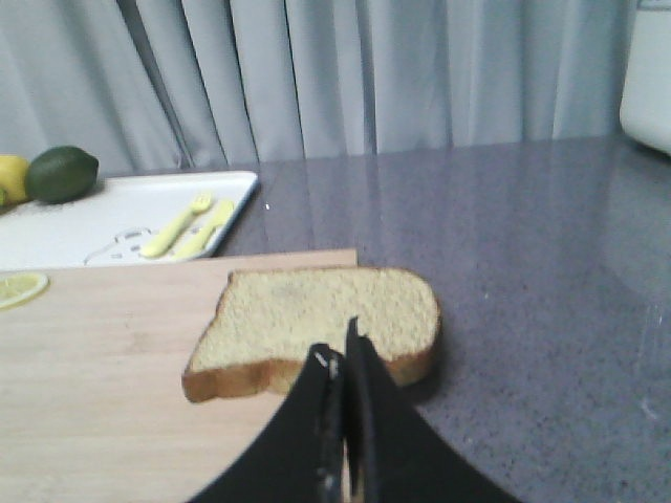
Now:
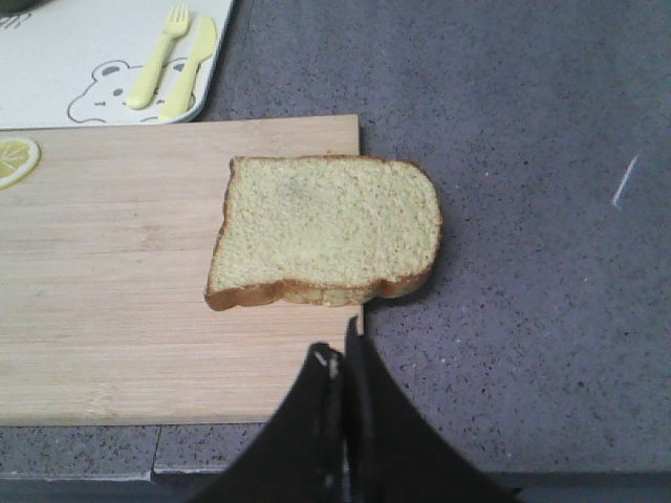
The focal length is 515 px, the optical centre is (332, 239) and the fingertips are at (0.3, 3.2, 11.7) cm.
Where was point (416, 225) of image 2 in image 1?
[413, 315]
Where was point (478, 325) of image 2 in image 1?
[492, 425]
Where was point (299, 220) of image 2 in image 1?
[292, 313]
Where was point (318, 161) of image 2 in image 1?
[315, 271]
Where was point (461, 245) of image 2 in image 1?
[466, 353]
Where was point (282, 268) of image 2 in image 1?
[270, 350]
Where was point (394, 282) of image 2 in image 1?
[390, 361]
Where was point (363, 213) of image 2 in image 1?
[358, 306]
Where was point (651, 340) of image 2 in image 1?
out of view
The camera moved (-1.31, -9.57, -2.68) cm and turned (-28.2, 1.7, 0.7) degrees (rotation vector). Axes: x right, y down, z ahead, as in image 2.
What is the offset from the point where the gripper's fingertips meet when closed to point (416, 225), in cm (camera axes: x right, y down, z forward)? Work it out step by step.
Match in image 1: (413, 315)
Lens distortion: small
Without the rotation = (413, 315) rotated by (28.2, -1.7, -0.7) degrees = (400, 53)
Disparity in y = 53 − 225 = -172 px
Pixels from centre = 53 − 239 = -186 px
Depth = (focal length × move down − pixels from centre × move ahead) / disparity = (515 × (-9.57) − (-186) × (-2.68)) / (-172) = (-4928.55 − 498.48) / (-172) = -5427.03 / (-172) = 31.6 cm
Right of the camera = (x − centre x) × depth / focal length = (416 − 332) × 31.6 / 515 = 5.2 cm
Down from the camera = (y − centre y) × depth / focal length = (225 − 239) × 31.6 / 515 = -0.9 cm
Offset = (right, down, depth) − fingertips = (5.2, -0.9, 31.6) − (0.3, 3.2, 11.7) = (4.9, -4.1, 19.9) cm
Would the fingertips close on that exact spot? no
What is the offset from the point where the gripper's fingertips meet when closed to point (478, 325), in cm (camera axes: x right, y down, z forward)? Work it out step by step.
Match in image 1: (492, 425)
Lens distortion: small
Without the rotation = (492, 425) rotated by (28.2, -1.7, -0.7) degrees = (468, 161)
Disparity in y = 161 − 325 = -164 px
Pixels from centre = 161 − 239 = -78 px
Depth = (focal length × move down − pixels from centre × move ahead) / disparity = (515 × (-9.57) − (-78) × (-2.68)) / (-164) = (-4928.55 − 209.04) / (-164) = -5137.59 / (-164) = 31.3 cm
Right of the camera = (x − centre x) × depth / focal length = (478 − 332) × 31.3 / 515 = 8.9 cm
Down from the camera = (y − centre y) × depth / focal length = (325 − 239) × 31.3 / 515 = 5.2 cm
Offset = (right, down, depth) − fingertips = (8.9, 5.2, 31.3) − (0.3, 3.2, 11.7) = (8.6, 2.0, 19.6) cm
Would the fingertips close on that exact spot? no
